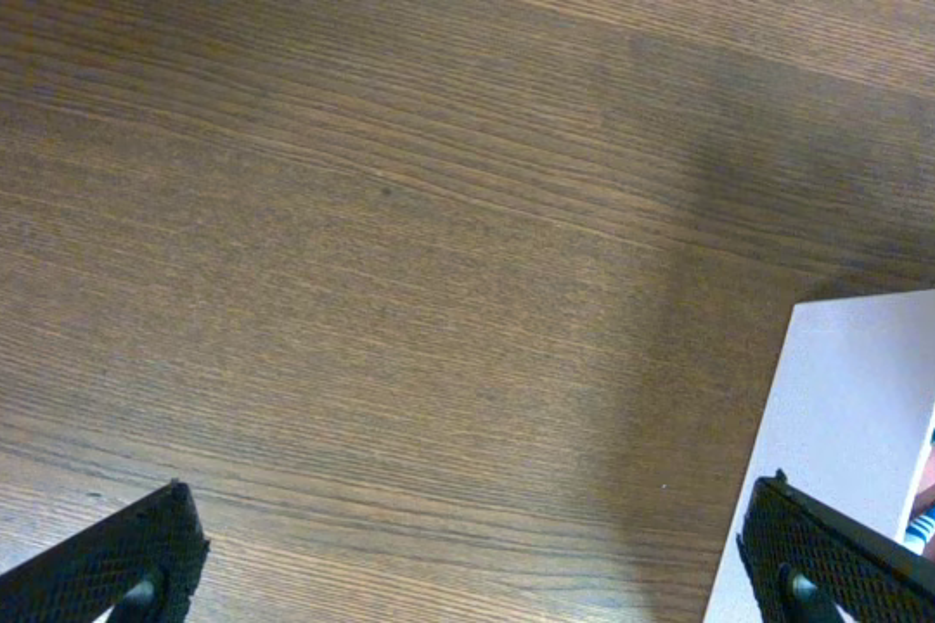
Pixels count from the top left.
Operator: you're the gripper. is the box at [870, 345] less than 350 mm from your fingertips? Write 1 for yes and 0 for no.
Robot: 1
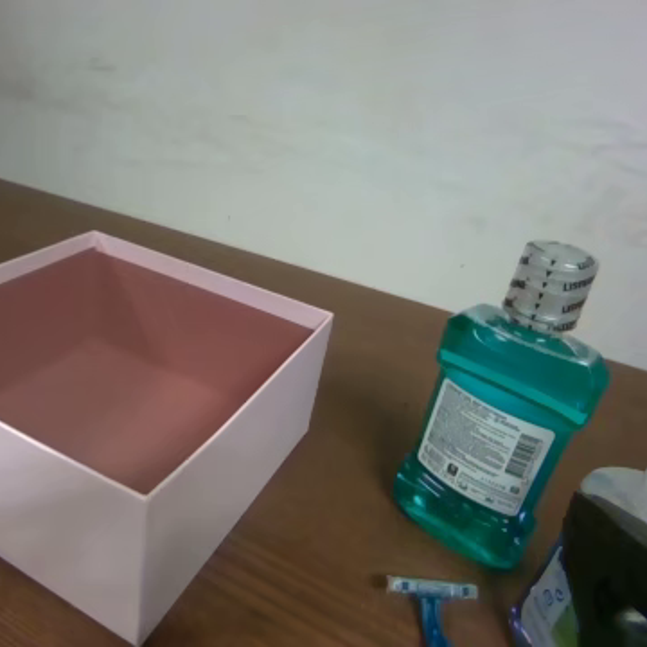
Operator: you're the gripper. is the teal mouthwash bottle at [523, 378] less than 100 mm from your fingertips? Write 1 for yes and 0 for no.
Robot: 0
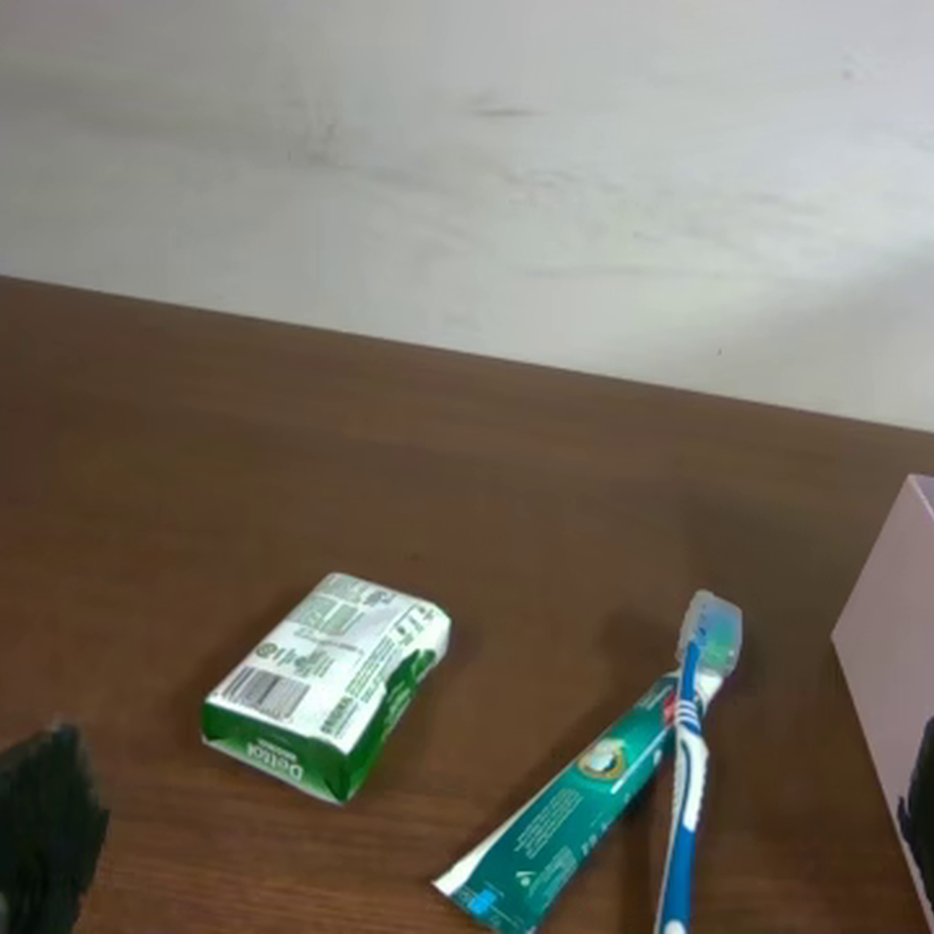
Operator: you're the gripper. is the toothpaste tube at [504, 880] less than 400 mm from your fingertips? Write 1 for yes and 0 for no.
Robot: 1
